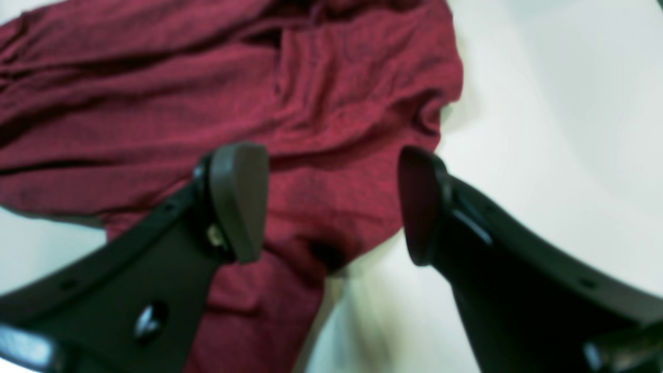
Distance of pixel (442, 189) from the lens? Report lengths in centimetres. 8.1
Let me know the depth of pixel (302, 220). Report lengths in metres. 0.149
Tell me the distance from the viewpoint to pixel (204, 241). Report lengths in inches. 3.3
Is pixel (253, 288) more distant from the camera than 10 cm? Yes.
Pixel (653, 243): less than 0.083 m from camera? No.
